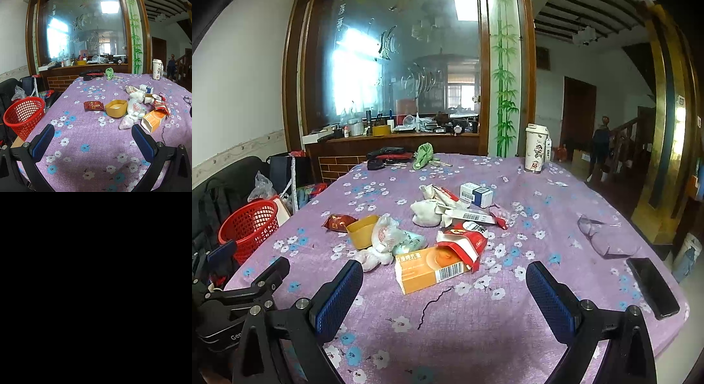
### Guess how far the purple flowered cloth seen at 93,147 is from the lens. Reply in plain English.
Measured from the camera, the purple flowered cloth seen at 93,147 is 18.7 cm away.

### In this picture, how far from the camera is the orange carton seen at 153,120? Reply in plain English.
Seen from the camera, the orange carton seen at 153,120 lies at a depth of 21.9 cm.

### depth from camera for the yellow cup seen at 116,108
Reply in plain English.
From where the picture was taken, the yellow cup seen at 116,108 is about 28.7 cm away.

